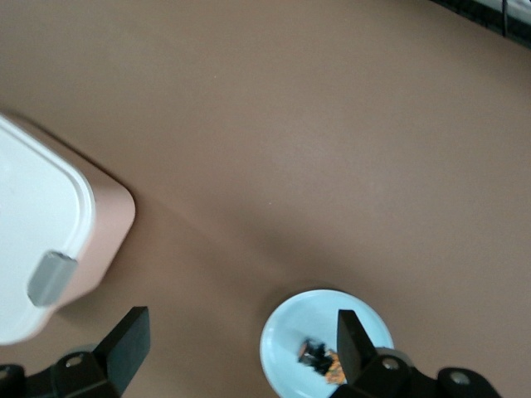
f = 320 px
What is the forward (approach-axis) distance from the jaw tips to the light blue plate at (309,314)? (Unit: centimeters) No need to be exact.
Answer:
29 centimeters.
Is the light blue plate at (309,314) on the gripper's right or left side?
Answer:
Right.
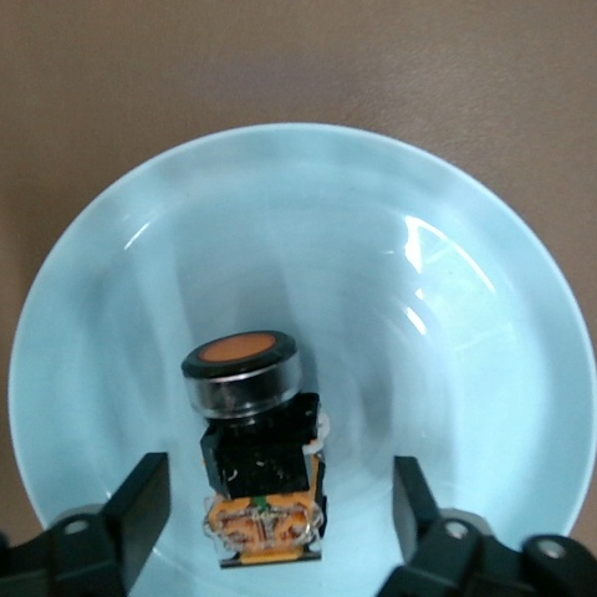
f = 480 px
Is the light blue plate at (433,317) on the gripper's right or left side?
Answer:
Right.
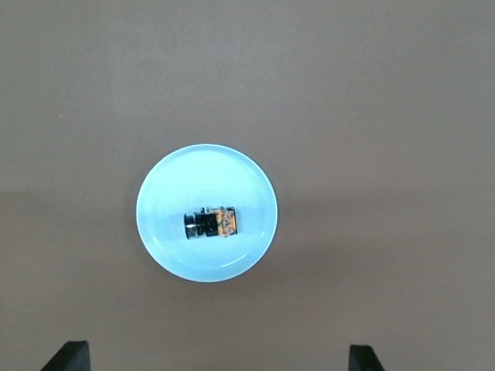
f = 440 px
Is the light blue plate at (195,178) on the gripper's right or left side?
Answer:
Left.
